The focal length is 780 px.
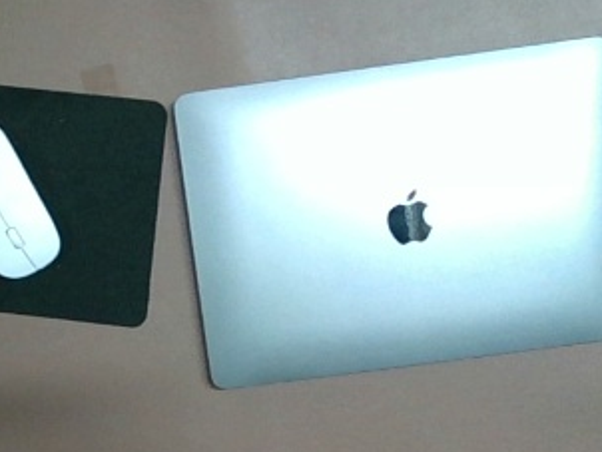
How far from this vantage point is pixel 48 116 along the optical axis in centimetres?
54.2

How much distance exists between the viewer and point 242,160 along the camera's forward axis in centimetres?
55.1

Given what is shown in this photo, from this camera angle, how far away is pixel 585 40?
1.895ft

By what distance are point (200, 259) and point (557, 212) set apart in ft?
0.830

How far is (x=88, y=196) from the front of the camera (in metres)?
0.545

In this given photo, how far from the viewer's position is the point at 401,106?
1.850 feet

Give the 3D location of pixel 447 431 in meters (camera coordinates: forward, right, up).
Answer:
(0.572, 0.107, -0.151)

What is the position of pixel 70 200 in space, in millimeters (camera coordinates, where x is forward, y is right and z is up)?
(543, -165, 19)

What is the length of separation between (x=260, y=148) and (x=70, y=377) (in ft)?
0.705

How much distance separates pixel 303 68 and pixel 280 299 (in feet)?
0.535

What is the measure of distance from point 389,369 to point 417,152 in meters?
0.156

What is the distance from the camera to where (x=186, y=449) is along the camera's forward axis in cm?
55.2

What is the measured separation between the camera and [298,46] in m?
0.561

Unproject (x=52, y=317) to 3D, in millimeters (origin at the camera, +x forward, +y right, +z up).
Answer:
(542, -180, -66)

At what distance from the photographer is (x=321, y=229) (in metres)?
0.557

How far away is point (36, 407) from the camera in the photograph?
0.541 m

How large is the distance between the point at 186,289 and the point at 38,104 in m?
0.169

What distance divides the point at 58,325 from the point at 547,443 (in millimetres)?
368
